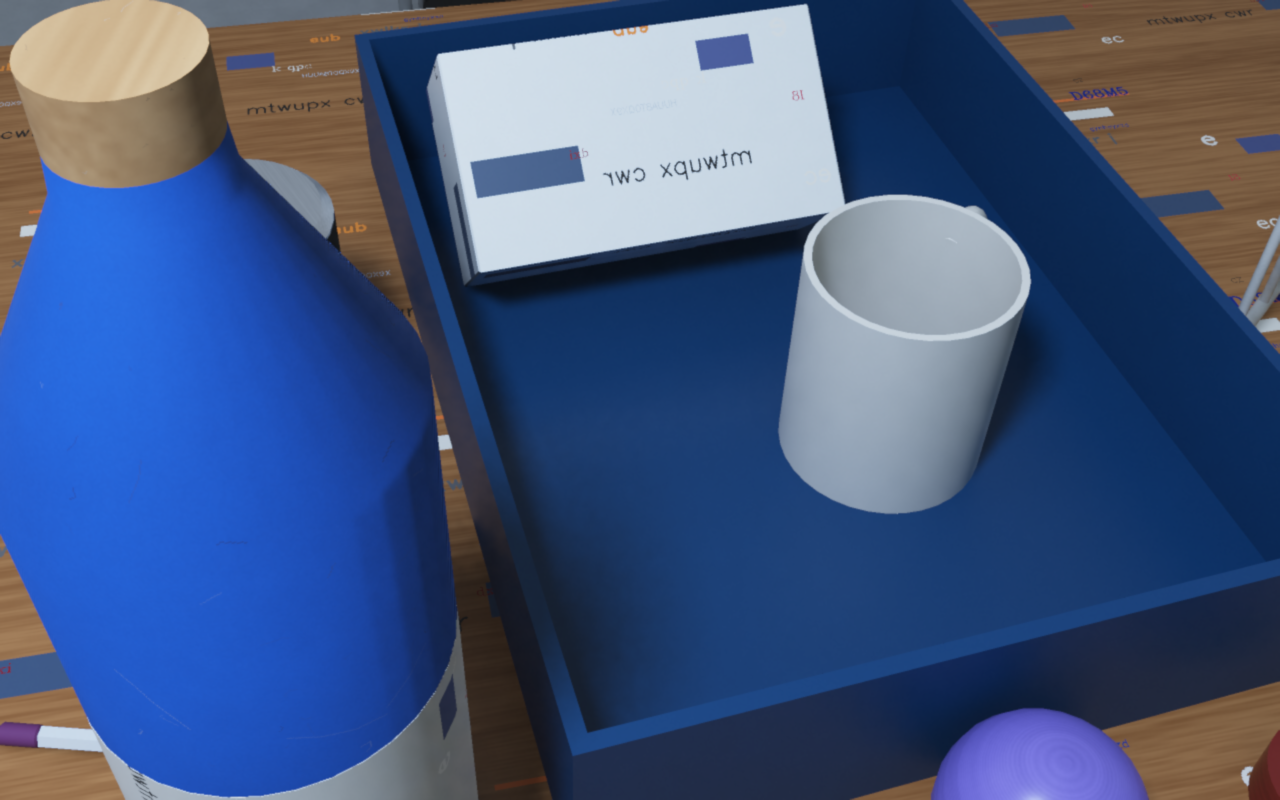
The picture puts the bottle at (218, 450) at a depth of 9.4 inches.
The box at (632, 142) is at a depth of 23.7 inches.
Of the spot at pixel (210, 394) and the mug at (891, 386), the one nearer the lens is the spot at pixel (210, 394).
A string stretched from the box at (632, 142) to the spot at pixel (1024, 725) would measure 11.9 inches.
